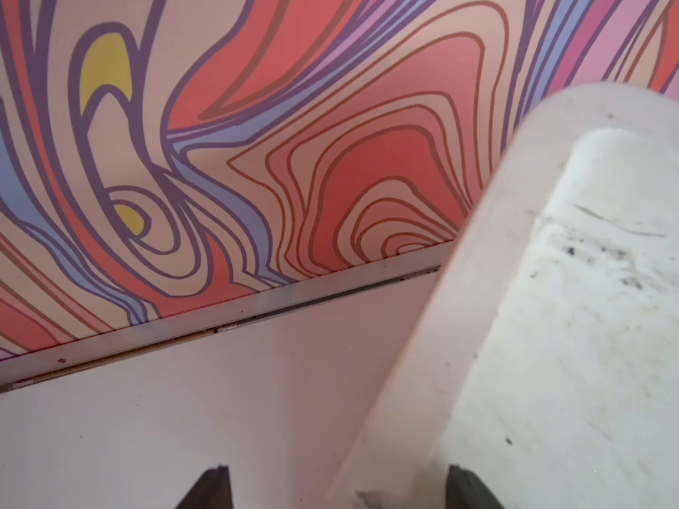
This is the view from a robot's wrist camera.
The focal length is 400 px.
In camera coordinates, the point at (173, 82) has a depth of 19.9 cm.
The distance from the camera to the point at (148, 200) is 25.8 cm.
The camera's distance to the point at (491, 155) comes out to 32.4 cm.
The offset in depth of the point at (254, 437) relative to the point at (134, 59) is 14.1 cm.
